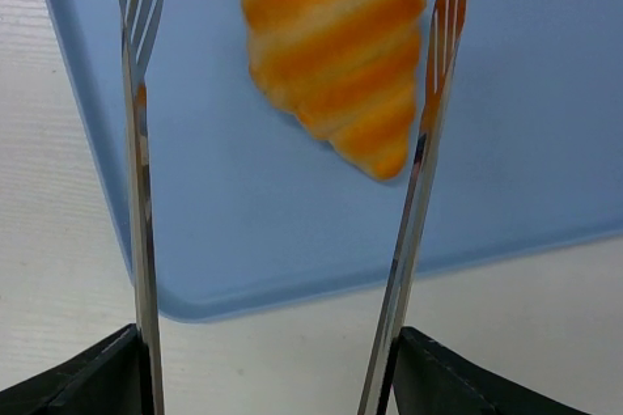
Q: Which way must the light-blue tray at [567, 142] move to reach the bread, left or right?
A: left
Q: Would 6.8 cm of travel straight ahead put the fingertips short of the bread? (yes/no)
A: yes
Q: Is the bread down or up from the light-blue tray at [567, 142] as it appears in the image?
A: up
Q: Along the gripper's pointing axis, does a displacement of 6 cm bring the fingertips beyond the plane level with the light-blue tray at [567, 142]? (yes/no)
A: no
